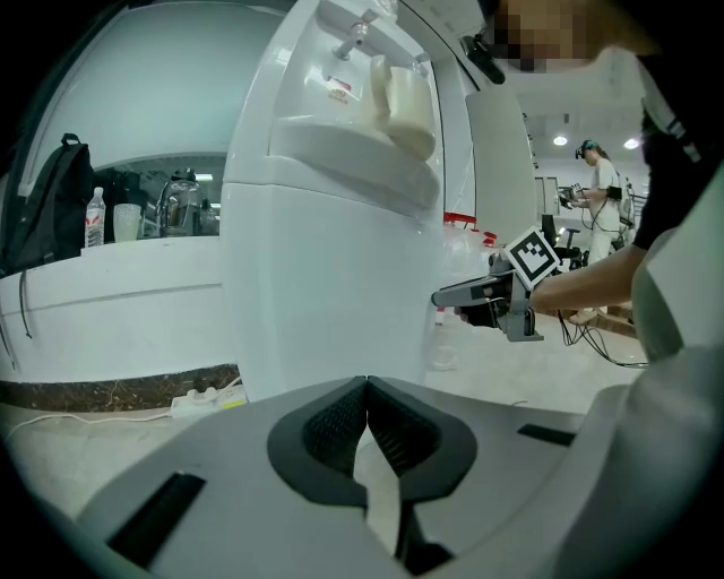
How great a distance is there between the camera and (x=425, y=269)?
0.246 metres

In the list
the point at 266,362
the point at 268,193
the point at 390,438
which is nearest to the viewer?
the point at 390,438

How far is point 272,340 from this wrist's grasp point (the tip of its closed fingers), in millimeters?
85

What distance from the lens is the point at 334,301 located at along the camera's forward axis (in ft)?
0.514

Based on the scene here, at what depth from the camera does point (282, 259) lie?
0.399 feet

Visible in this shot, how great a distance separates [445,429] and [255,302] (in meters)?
0.135

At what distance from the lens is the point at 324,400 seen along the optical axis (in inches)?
2.83

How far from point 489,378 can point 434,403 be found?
0.586m

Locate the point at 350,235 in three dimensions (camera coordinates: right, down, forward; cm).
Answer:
(-1.4, -5.1, 15.5)

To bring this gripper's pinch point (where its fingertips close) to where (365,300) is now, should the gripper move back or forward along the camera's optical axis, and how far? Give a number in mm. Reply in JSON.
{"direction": "forward", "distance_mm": 71}

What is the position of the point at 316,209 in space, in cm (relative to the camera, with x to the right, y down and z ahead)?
(-3.9, -6.6, 12.9)

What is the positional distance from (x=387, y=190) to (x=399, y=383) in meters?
0.176

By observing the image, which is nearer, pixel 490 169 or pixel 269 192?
pixel 269 192

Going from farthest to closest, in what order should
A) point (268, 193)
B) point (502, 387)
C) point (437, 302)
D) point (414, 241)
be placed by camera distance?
point (502, 387) → point (437, 302) → point (414, 241) → point (268, 193)

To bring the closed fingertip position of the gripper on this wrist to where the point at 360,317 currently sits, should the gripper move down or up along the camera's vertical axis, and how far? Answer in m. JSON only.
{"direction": "up", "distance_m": 0.025}

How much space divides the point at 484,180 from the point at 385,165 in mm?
1338

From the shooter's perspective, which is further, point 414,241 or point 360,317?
point 414,241

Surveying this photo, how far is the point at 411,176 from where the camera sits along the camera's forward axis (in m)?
0.160

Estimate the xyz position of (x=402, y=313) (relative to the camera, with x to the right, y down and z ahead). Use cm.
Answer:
(5.0, 3.1, 22.5)

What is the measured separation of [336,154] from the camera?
115 millimetres

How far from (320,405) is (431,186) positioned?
0.781ft

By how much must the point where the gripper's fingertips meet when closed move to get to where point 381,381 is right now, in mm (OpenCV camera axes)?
(2, 3, -12)

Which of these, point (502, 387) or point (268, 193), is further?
point (502, 387)

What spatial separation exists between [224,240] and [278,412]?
0.361 ft

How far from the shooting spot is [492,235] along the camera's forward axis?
64.2 centimetres

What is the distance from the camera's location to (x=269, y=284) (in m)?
0.119

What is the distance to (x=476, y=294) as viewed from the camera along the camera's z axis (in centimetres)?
22.8
